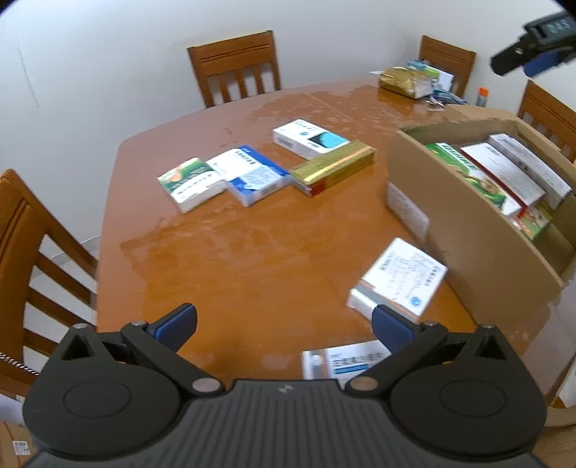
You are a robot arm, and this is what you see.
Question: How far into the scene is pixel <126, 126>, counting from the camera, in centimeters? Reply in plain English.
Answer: In this image, the depth of pixel <126, 126> is roughly 90.4 cm.

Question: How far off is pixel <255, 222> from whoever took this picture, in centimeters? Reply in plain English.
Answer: The range from the camera to pixel <255, 222> is 30.4 cm.

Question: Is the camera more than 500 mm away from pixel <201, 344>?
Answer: Nope.

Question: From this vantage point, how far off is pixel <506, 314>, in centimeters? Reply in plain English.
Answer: In this image, the depth of pixel <506, 314> is roughly 15.4 cm.

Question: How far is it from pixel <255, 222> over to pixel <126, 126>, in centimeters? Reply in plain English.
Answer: The 3D distance between pixel <255, 222> and pixel <126, 126> comes to 98.6 cm.

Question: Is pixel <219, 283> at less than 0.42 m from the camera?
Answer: Yep.

